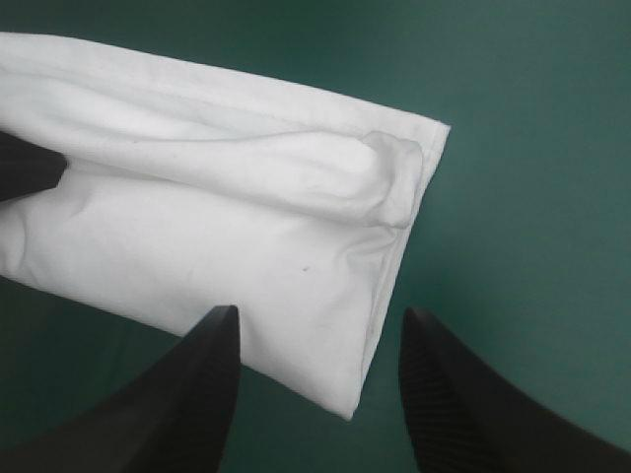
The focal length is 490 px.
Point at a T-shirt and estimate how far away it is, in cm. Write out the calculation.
Location: (198, 227)
Edge pixels: (144, 323), (228, 70)
Span in pixels = √((228 - 144)² + (323 - 70)²) = 267 px
Real span ≈ 14.7 cm
Depth = focal length × real span / span in pixels = 490 × 14.7 / 267 = 27.0 cm
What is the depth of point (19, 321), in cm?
29.5
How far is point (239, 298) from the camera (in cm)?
23.5
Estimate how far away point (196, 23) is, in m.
0.286
